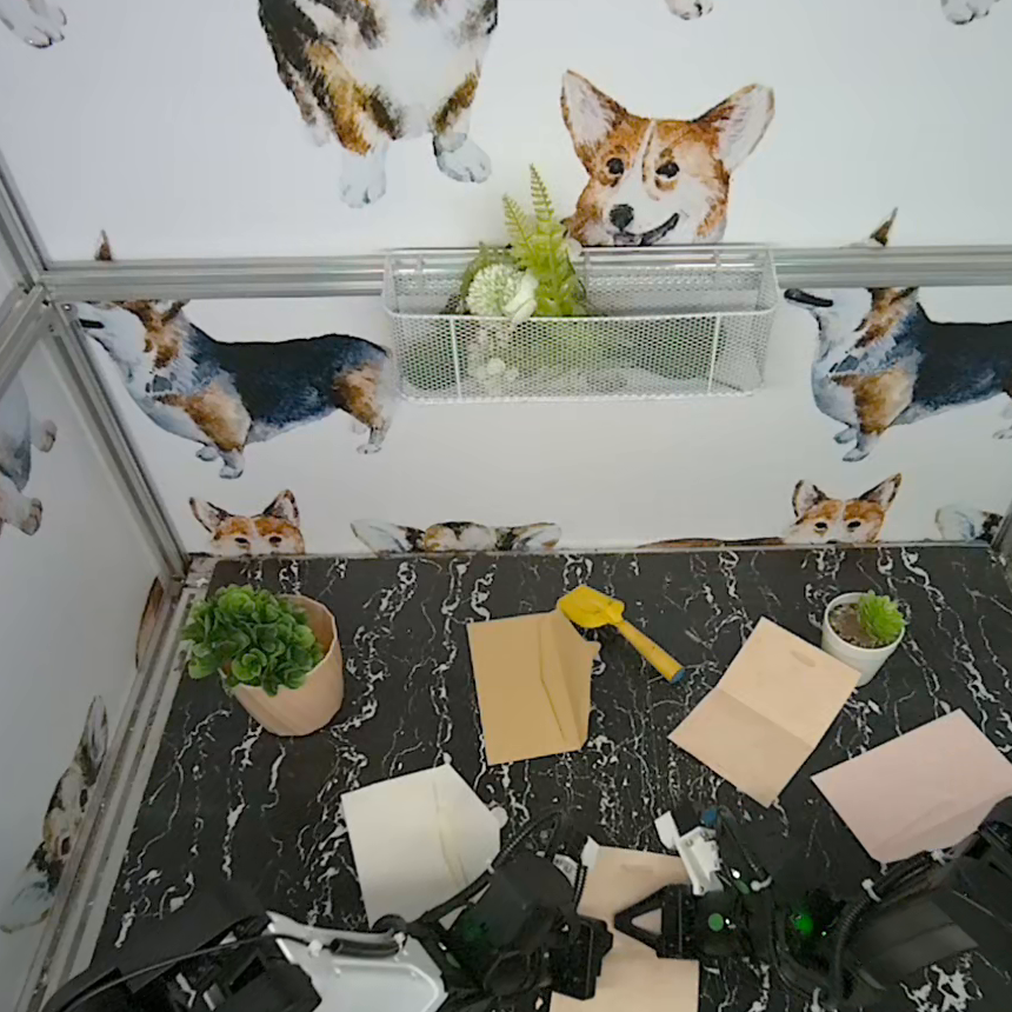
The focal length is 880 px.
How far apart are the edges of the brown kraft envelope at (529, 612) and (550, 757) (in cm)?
20.5
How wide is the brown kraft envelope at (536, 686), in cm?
14.8
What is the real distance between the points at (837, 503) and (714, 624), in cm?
25.8
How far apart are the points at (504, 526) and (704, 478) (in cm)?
28.7
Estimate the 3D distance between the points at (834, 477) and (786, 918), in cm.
66.4
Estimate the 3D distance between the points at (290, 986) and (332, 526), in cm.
86.5
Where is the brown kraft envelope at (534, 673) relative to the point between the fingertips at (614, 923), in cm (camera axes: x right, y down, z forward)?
-8.8, -24.5, 20.5
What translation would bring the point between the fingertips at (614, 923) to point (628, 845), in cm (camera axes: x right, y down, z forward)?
1.9, -6.5, 5.9
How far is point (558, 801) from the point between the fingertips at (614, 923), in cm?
15.2
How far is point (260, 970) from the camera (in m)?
0.50
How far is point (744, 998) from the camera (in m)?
0.86
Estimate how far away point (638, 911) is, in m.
0.88
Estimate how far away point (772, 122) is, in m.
0.86
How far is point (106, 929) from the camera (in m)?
0.91
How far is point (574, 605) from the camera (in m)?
1.17
